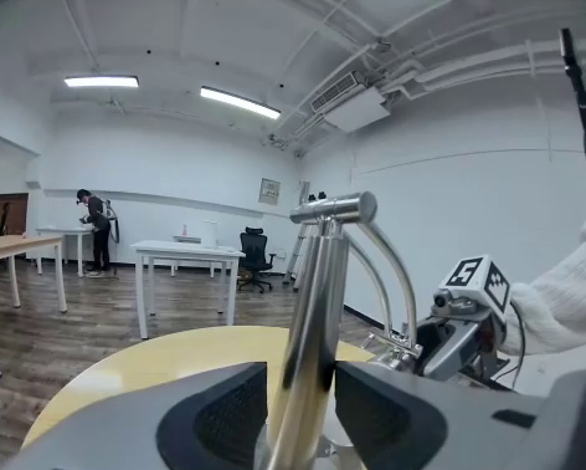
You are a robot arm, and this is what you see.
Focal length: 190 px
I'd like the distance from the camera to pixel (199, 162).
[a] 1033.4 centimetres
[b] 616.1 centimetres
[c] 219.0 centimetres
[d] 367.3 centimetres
d
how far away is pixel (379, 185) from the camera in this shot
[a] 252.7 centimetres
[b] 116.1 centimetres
a
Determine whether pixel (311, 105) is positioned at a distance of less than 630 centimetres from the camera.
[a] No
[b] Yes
b
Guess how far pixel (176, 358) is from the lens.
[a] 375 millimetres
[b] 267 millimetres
b
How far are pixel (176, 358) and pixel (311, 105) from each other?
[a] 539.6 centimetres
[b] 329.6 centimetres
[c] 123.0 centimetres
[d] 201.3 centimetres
b
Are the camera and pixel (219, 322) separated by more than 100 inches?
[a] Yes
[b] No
b
